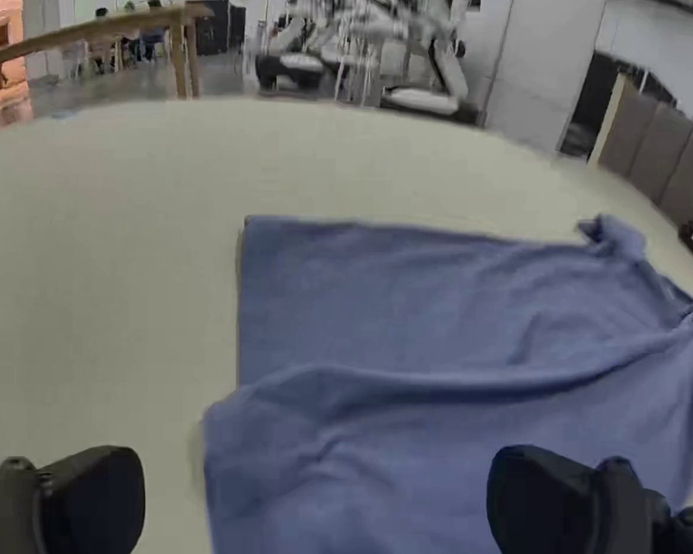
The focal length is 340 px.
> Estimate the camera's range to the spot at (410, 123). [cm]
It's about 74.8 cm away.
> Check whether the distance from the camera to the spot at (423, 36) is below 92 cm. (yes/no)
no
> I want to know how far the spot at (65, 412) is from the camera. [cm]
Approximately 12.8 cm.
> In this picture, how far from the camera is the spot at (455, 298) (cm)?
Roughly 25.3 cm from the viewpoint.
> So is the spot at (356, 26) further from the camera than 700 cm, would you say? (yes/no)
no
